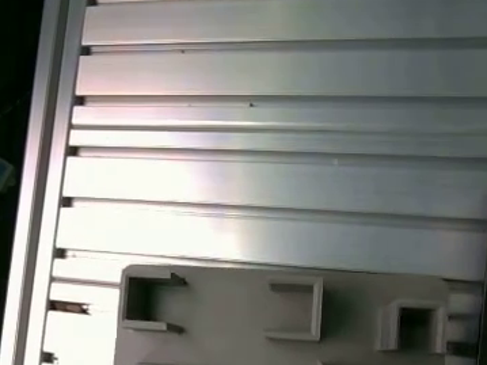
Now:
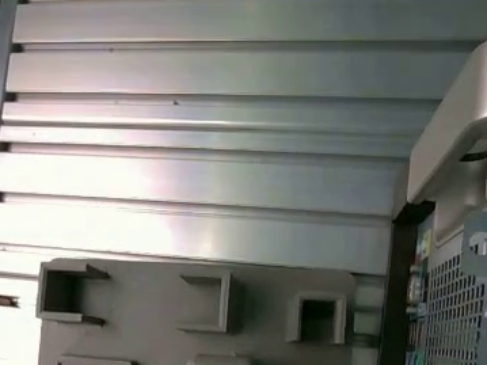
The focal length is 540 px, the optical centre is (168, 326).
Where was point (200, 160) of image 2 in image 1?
[279, 163]
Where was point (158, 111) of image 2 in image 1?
[233, 114]
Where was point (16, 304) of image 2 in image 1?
[87, 311]
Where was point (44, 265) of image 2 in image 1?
[124, 272]
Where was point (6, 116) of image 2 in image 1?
[75, 119]
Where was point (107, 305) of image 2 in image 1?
[185, 313]
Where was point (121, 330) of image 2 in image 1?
[200, 338]
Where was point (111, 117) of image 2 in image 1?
[185, 119]
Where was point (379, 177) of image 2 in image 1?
[471, 178]
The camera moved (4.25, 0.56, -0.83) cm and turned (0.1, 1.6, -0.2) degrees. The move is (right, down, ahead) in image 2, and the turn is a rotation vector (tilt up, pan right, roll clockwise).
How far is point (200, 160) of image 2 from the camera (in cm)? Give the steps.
Same point in image 1: (279, 163)
Lens distortion: small
Without the rotation = (279, 163) rotated by (-0.1, -1.6, 0.2) degrees = (264, 165)
Disparity in x = 264 − 200 = 64 px
Pixels from centre = 264 − 168 = 96 px
Depth = (focal length × move right − pixels from centre × move ahead) / disparity = (540 × 4.25 − 96 × (-0.83)) / 64 = (2295 − (-79.68)) / 64 = 2374.68 / 64 = 37.1 cm
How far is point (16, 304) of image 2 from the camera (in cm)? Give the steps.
Same point in image 1: (87, 311)
Lens distortion: small
Without the rotation = (87, 311) rotated by (-0.1, -1.6, 0.2) degrees = (72, 312)
Disparity in x = 72 − 16 = 56 px
Pixels from centre = 72 − 168 = -96 px
Depth = (focal length × move right − pixels from centre × move ahead) / disparity = (540 × 4.25 − (-96) × (-0.83)) / 56 = (2295 − 79.68) / 56 = 2215.32 / 56 = 39.6 cm
